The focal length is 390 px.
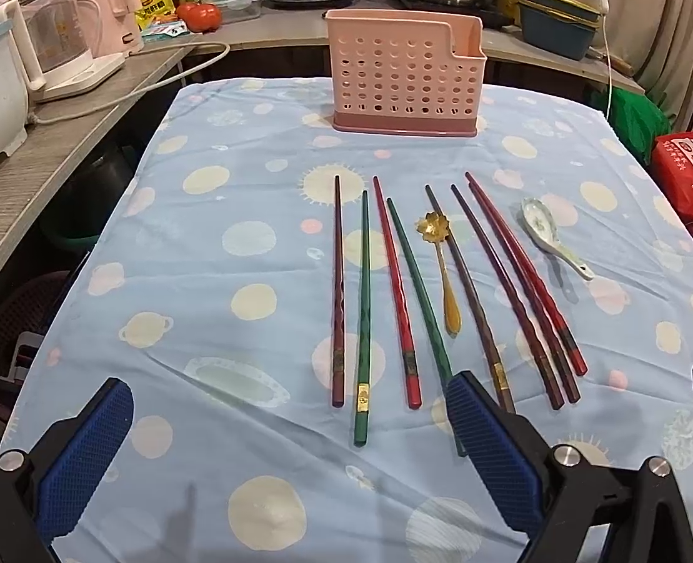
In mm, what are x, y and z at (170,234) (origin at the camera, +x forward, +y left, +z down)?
(334, 165, -44)

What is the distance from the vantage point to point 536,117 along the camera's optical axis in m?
0.501

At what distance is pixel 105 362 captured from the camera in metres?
0.245

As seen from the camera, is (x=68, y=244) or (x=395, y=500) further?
(x=68, y=244)

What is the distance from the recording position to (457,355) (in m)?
0.259

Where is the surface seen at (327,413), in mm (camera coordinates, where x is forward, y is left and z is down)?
(232, 10, 83)

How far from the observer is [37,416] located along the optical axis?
8.42 inches

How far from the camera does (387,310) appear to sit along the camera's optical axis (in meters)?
0.284

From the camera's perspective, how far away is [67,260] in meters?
0.568

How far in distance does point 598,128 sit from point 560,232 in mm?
341

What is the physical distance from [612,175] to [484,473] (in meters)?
0.491

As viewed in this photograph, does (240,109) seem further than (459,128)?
Yes

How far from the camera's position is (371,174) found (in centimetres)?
39.1

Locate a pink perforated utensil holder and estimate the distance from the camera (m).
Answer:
[405, 74], 0.391 m

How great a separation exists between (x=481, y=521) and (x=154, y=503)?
196 mm

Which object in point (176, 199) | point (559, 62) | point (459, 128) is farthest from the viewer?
point (559, 62)

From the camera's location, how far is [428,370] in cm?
25.2

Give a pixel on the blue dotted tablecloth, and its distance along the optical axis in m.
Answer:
[223,247], 0.323 m

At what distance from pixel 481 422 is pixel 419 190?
310mm

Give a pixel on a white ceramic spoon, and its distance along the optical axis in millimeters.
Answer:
[551, 244], 315 millimeters

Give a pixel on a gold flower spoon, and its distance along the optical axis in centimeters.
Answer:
(442,272), 30.7 centimeters
